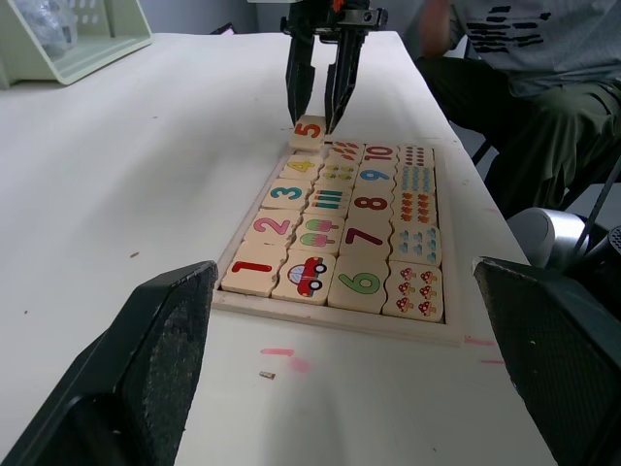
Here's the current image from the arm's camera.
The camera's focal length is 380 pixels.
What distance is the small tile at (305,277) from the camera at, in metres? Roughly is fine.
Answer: 0.20 m
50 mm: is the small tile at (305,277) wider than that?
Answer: no
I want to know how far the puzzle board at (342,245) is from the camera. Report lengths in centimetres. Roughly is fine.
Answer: 22 cm
